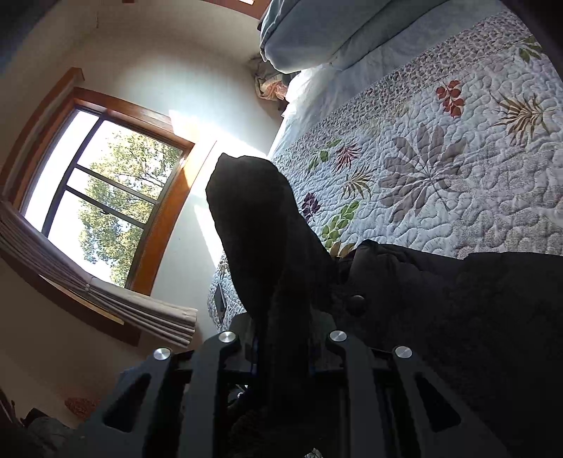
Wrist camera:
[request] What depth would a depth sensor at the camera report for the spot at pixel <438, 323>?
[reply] 0.13 m
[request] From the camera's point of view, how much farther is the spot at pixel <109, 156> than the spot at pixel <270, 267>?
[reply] 1.13 m
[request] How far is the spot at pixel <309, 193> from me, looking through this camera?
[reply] 0.52 m
